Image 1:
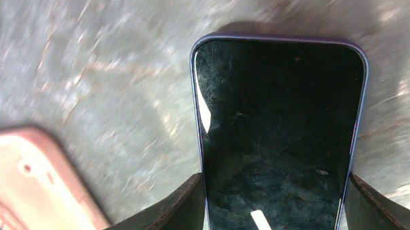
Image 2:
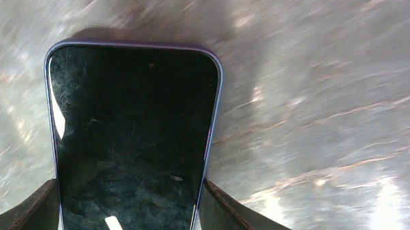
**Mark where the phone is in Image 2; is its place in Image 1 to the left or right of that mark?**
right

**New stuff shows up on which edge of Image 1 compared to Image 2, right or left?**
left

